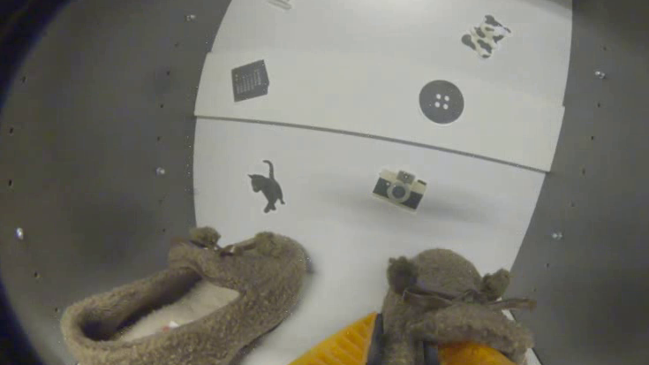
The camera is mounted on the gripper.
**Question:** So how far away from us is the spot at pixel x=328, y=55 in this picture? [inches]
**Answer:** 9.0 inches

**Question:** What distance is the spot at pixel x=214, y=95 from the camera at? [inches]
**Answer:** 10.1 inches

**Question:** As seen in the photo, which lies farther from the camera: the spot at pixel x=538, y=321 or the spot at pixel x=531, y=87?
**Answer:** the spot at pixel x=531, y=87

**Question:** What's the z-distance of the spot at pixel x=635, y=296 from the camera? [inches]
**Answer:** 2.8 inches

